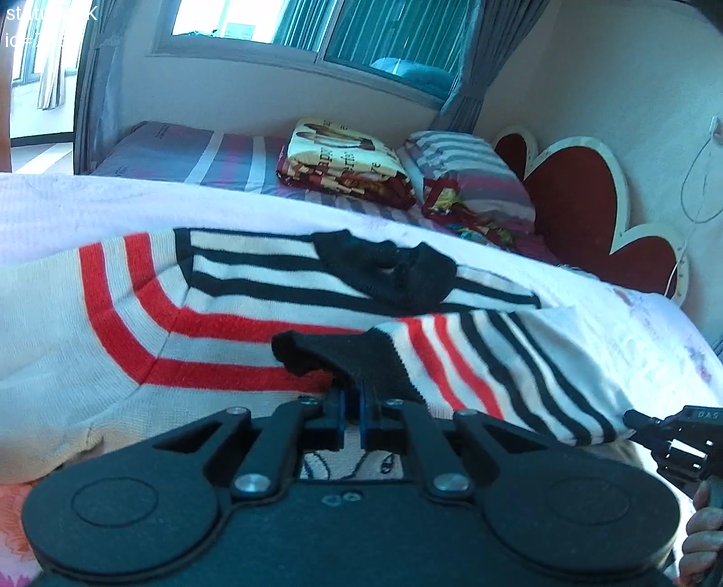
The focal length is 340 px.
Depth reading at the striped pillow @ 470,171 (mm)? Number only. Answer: 1244
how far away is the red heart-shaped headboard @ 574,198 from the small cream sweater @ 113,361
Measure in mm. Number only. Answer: 1702
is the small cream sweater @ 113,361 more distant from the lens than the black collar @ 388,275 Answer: no
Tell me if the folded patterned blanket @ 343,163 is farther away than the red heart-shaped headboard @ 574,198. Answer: no
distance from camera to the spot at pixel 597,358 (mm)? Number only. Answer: 340
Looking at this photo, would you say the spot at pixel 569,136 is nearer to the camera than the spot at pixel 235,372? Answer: no
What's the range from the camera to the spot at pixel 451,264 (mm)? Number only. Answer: 349
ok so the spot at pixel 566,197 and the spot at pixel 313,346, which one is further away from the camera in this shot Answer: spot at pixel 566,197
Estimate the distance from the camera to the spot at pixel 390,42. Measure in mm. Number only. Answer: 1466
